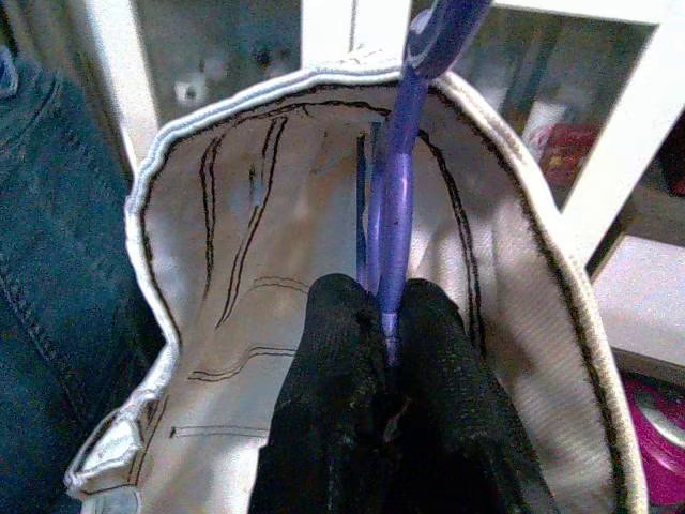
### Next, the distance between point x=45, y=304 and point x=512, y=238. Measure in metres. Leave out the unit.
0.278

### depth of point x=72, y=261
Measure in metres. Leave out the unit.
0.279

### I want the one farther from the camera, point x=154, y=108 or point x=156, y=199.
point x=154, y=108

